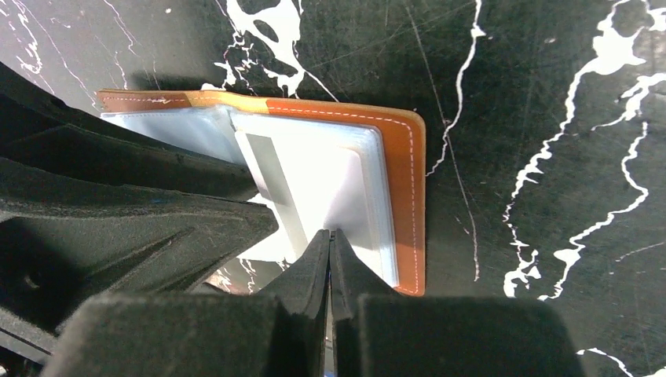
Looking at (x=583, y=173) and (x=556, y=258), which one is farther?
(x=556, y=258)

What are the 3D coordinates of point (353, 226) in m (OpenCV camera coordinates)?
(0.008, 0.014, 0.140)

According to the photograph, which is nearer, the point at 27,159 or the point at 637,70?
the point at 637,70

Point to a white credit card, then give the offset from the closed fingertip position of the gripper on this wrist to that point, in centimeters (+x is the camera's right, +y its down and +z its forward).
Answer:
(314,177), offset (-0.5, -2.4, -1.8)

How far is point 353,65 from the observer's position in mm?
105

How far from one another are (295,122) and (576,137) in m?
0.08

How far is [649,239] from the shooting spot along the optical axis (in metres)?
0.10

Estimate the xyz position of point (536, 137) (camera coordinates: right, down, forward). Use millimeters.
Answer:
(57, -15, 94)

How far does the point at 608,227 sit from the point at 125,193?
0.488 feet

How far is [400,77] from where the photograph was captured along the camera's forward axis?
3.96 inches

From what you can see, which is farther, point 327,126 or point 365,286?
point 327,126

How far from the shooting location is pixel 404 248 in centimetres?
14.2

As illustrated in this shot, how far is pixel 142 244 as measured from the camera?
0.12 m

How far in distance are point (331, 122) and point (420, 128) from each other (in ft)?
0.10

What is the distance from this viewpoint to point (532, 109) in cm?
9.0

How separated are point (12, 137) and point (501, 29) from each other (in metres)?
0.15

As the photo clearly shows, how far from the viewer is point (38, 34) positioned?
0.17 meters

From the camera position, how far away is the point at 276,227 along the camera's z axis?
0.476ft
